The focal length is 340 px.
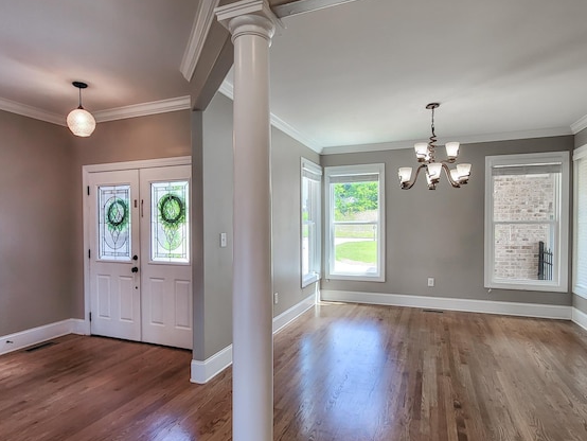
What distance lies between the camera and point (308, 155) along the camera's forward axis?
215 inches

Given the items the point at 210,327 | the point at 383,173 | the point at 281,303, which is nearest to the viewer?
the point at 210,327

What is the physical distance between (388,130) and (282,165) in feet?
5.44

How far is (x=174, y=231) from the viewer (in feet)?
12.5

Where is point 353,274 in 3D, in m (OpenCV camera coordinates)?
(1.05, 0.95, 5.88)

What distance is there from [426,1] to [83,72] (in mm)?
2813

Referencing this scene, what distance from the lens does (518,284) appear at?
496 centimetres

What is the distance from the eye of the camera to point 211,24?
2107 mm

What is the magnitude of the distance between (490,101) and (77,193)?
501cm

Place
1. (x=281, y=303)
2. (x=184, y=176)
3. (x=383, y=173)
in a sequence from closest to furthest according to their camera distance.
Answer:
(x=184, y=176) → (x=281, y=303) → (x=383, y=173)

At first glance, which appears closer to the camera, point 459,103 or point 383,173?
point 459,103

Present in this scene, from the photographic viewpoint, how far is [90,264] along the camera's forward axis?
14.0 feet

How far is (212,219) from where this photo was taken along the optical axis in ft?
10.3

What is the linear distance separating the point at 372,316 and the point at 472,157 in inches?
113

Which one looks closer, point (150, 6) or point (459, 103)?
point (150, 6)

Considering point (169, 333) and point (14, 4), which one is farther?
point (169, 333)

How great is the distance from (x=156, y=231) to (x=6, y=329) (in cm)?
191

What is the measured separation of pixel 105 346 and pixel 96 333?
44 cm

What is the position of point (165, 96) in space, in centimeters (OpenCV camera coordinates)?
(-135, -130, 363)

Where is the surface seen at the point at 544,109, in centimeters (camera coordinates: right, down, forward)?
(297, -131, 399)

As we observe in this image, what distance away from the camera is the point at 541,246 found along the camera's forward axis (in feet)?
16.2

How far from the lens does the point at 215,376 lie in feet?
10.1

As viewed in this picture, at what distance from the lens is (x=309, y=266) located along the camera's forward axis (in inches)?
222
